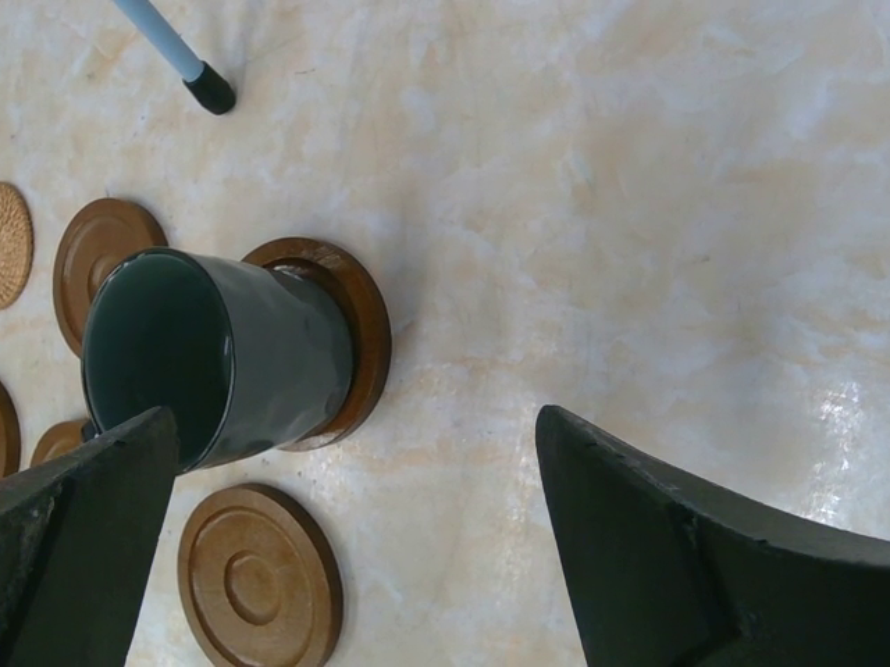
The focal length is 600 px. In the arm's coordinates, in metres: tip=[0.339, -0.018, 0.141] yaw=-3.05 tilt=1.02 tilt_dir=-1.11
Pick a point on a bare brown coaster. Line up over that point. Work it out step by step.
Bare brown coaster: pixel (259, 569)
Spot straight below the gripper: (512, 398)
Gap right in the image ≈ -0.141 m
Gap up in the image ≈ -0.098 m
Image right, in the arm's axes = (cos(yaw), sin(yaw)) = (cos(-3.05), sin(-3.05)) = (-0.996, -0.091)
Image up, in the arm's axes = (-sin(yaw), cos(yaw)) = (0.091, -0.996)
Move = gap right * image right + gap up * image up = -0.141 * (-0.996, -0.091) + (-0.098) * (0.091, -0.996) = (0.132, 0.110) m
Target = tip + move = (0.339, -0.018) + (0.132, 0.110) = (0.471, 0.092) m
Distance to move = sqrt(0.132^2 + 0.110^2) = 0.172 m
Lined up already (within 0.02 m)? 0.172 >= 0.02, so no
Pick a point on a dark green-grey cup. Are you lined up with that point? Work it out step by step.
Dark green-grey cup: pixel (251, 346)
Spot straight below the gripper: (512, 398)
Gap right in the image ≈ -0.069 m
Gap up in the image ≈ 0.020 m
Image right, in the arm's axes = (cos(yaw), sin(yaw)) = (cos(-3.05), sin(-3.05)) = (-0.996, -0.091)
Image up, in the arm's axes = (-sin(yaw), cos(yaw)) = (0.091, -0.996)
Move = gap right * image right + gap up * image up = -0.069 * (-0.996, -0.091) + 0.020 * (0.091, -0.996) = (0.071, -0.014) m
Target = tip + move = (0.339, -0.018) + (0.071, -0.014) = (0.410, -0.032) m
Distance to move = sqrt(0.071^2 + (-0.014)^2) = 0.072 m
Lined up (within 0.02 m)? 0.072 >= 0.02, so no
